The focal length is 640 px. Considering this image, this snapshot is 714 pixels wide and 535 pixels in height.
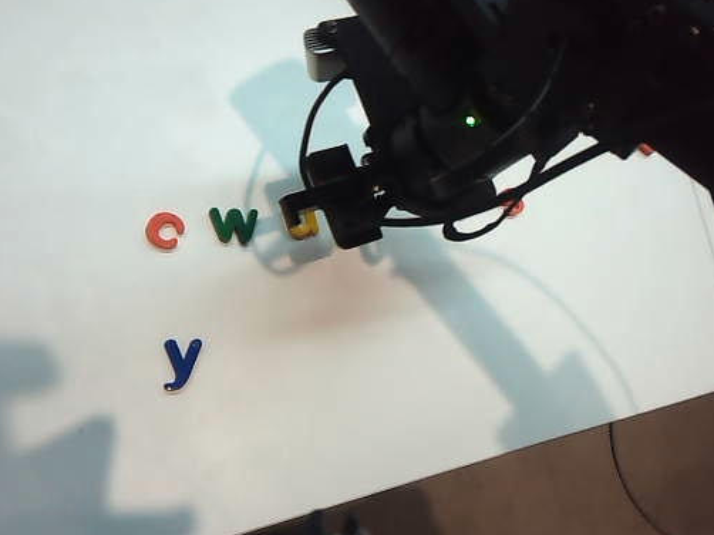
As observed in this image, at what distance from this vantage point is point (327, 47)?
0.359m

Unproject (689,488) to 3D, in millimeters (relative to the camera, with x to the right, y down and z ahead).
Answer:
(793, 529, 1499)

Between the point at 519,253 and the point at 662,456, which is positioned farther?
the point at 662,456

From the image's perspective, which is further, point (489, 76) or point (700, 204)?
point (700, 204)

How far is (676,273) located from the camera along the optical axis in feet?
1.941

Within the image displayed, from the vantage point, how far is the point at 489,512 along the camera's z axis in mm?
1306

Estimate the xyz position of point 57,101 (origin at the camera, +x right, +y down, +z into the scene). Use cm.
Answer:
(-19.4, -10.7, 43.5)

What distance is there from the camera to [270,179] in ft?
1.553

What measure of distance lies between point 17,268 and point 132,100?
13.5 cm

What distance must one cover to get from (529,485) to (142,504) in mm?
1126

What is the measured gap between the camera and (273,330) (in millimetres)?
447

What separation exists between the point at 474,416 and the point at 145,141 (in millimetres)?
306

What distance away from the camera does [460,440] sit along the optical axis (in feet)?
1.555

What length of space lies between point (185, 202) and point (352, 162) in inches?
5.34

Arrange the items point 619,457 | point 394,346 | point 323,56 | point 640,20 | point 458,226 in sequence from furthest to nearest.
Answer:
point 619,457, point 458,226, point 394,346, point 323,56, point 640,20

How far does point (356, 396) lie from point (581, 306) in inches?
8.64

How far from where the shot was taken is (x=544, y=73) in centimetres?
23.0

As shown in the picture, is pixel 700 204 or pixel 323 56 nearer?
pixel 323 56

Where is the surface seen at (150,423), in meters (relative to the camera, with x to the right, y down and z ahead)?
(-0.127, 0.096, 0.406)

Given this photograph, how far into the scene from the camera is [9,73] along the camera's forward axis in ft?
1.407

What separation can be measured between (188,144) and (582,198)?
0.341 m

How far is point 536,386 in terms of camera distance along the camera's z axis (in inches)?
20.01

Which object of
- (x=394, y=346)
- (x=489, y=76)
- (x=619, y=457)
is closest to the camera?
(x=489, y=76)
